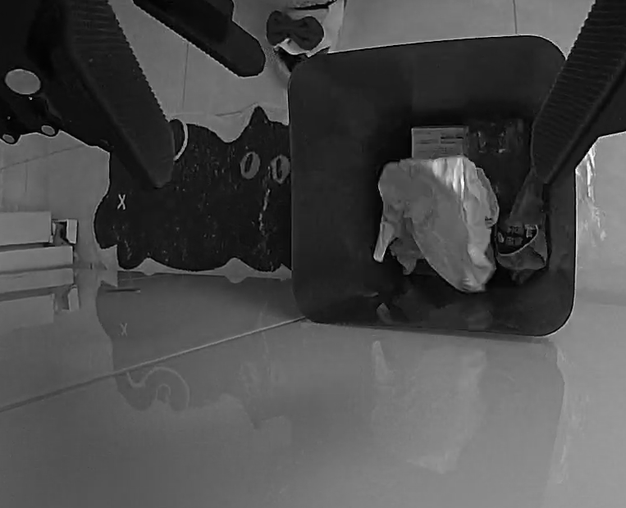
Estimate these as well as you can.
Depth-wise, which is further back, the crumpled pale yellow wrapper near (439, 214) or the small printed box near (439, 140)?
the small printed box
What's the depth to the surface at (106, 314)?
41.5 centimeters
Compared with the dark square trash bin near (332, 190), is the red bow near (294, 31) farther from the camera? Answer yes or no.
yes
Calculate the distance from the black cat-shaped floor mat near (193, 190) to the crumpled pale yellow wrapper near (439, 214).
60.9 centimeters
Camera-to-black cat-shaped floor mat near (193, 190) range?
89.4 centimeters
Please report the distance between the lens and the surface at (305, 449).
14.6 centimeters
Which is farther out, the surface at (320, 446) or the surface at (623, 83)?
the surface at (320, 446)
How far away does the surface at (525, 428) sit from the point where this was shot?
15.7 centimeters
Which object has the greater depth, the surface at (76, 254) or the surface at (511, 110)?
the surface at (76, 254)
